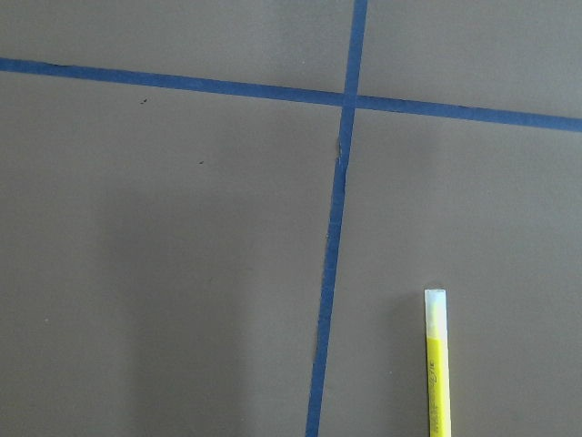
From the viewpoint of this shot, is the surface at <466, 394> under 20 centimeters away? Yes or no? No
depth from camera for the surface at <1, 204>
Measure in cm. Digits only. 33.2
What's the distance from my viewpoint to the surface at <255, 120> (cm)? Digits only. 32.9
